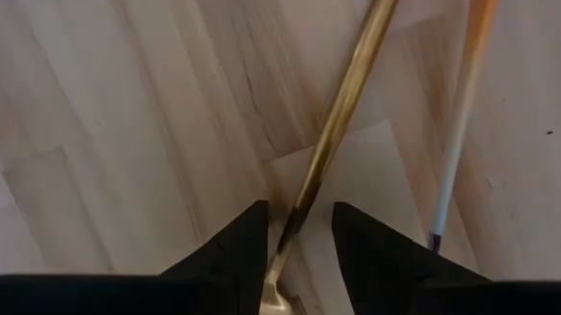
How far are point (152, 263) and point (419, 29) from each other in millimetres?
121

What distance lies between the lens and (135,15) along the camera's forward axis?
102 millimetres

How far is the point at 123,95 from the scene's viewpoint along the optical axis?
105 millimetres

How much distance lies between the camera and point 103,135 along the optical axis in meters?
0.11

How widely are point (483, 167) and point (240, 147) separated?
81mm

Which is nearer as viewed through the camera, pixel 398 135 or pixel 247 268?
pixel 247 268

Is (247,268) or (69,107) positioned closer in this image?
(247,268)

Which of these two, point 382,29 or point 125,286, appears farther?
point 382,29

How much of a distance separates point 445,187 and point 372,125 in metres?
0.03

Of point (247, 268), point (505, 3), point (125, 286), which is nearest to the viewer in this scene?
point (125, 286)

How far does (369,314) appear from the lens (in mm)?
77

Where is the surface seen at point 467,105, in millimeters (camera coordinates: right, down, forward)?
(60, -17, 100)

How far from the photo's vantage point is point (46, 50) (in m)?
0.10

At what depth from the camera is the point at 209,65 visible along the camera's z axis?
10.3 cm

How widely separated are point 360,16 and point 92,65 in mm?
90

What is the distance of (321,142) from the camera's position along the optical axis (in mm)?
103

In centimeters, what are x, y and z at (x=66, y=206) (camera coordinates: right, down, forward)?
(-7.8, 1.8, 11.2)

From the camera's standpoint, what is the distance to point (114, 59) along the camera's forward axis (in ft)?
0.34

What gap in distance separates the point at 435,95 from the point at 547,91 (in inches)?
1.37

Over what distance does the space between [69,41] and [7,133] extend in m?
0.04

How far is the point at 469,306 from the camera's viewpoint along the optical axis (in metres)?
0.04

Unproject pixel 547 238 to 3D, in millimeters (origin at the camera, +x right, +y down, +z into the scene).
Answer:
(90, 27, 104)

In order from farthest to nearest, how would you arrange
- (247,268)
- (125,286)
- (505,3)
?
(505,3), (247,268), (125,286)
